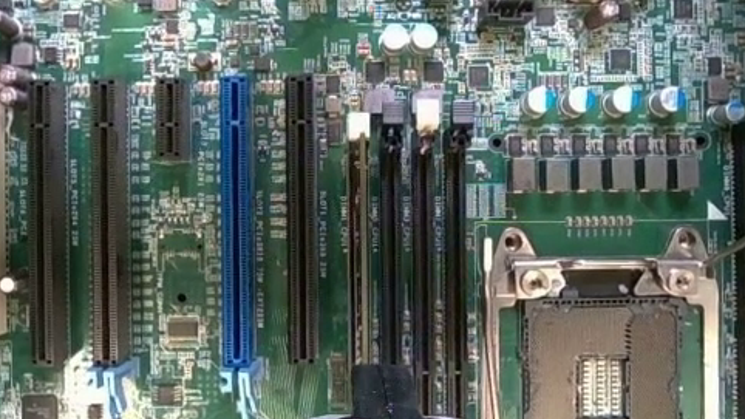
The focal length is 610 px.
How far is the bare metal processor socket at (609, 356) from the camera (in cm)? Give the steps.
Actual size ≈ 6.3 cm
Endpoints: (522, 357), (717, 355)
Size in pixels = √((717 - 522)² + (357 - 355)²) = 195 px
Distance from the camera = focal length · actual size / size in pixels = 610 · 6.3 / 195 = 19.7 cm
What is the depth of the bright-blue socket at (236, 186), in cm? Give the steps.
Actual size ≈ 8.9 cm
Endpoints: (236, 74), (238, 368)
Size in pixels = √((238 - 236)² + (368 - 74)²) = 294 px
Distance from the camera = focal length · actual size / size in pixels = 610 · 8.9 / 294 = 18.5 cm
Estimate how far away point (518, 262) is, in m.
0.190
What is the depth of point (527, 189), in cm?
19.0
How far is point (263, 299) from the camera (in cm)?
19.5
